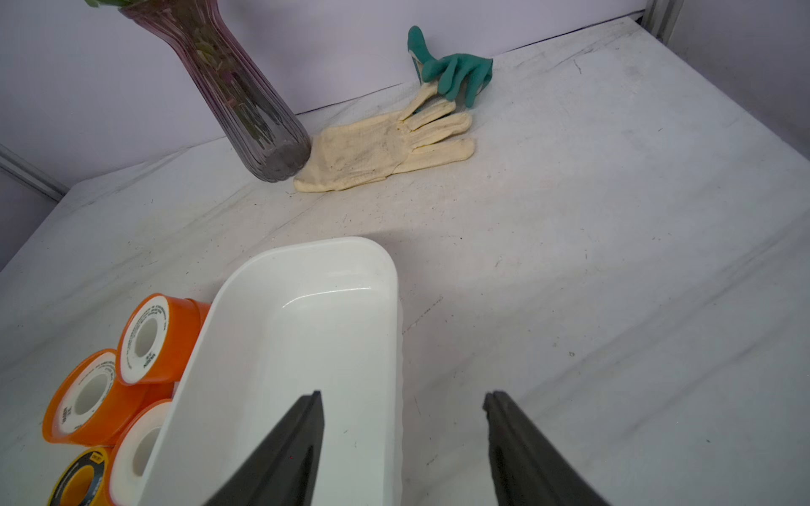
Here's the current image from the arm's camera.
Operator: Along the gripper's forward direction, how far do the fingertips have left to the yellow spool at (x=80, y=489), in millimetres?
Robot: 66 mm along the approach axis.
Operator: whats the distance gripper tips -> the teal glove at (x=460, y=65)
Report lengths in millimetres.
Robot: It measures 406 mm.
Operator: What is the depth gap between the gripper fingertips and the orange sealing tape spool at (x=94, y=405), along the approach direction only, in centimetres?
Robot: Something like 10.1 cm.
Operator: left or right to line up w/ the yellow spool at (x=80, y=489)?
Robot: Looks like left.
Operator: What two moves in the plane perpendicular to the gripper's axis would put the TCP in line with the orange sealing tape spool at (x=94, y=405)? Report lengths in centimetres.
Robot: It's 27.2 cm to the left and 14.1 cm down in the gripper's frame.
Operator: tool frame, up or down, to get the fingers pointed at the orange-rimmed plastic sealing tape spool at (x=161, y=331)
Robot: Move the gripper down.
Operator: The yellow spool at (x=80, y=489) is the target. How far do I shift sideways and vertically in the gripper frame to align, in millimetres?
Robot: The sideways and vertical offset from the gripper's axis to the yellow spool at (x=80, y=489) is 274 mm to the left and 193 mm down.
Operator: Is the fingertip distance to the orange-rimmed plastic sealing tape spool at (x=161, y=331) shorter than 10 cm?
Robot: no
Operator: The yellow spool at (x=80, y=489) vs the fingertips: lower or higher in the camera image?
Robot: The yellow spool at (x=80, y=489) is lower in the camera image.
